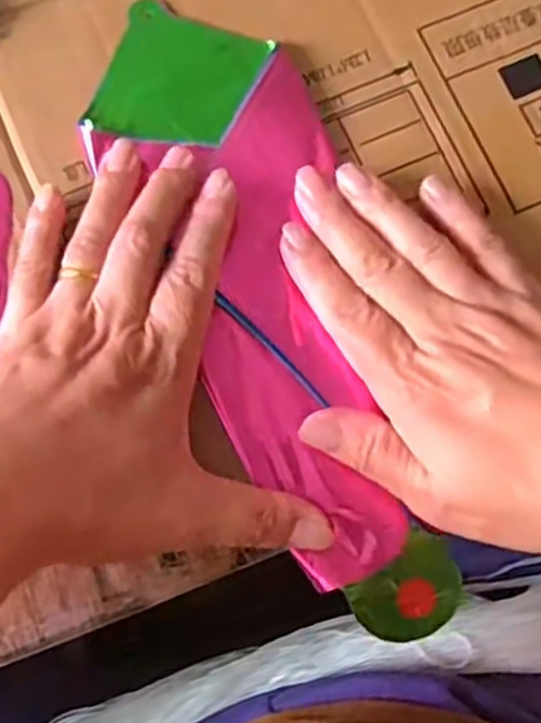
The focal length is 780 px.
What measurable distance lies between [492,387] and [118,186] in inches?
6.26

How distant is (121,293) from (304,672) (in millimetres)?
257

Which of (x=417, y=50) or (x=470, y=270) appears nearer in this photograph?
(x=470, y=270)

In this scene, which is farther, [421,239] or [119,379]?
[421,239]

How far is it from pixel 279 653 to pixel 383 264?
254mm

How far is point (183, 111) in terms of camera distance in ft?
1.049

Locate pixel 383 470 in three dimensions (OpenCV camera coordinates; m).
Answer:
(0.039, 0.038, 0.272)

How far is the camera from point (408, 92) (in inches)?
13.01

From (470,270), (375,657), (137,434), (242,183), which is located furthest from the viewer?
(375,657)

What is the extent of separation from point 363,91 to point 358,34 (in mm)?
26

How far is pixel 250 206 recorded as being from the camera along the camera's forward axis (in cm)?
31.2

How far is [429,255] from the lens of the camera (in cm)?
28.8

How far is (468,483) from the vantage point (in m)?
0.258

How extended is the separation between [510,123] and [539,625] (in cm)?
27.3

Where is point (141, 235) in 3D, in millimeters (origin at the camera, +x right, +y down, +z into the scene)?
(-47, -46, 284)

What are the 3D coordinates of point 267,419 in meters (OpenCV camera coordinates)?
(-0.001, 0.022, 0.295)

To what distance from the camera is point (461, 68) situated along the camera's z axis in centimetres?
33.3

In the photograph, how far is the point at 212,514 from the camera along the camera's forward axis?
0.261 metres

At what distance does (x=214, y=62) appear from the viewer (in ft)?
1.069

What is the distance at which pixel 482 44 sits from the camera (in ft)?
1.104

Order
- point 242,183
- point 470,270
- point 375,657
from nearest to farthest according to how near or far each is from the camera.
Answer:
point 470,270, point 242,183, point 375,657

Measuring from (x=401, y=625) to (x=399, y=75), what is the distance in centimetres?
22.1

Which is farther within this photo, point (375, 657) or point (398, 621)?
point (375, 657)
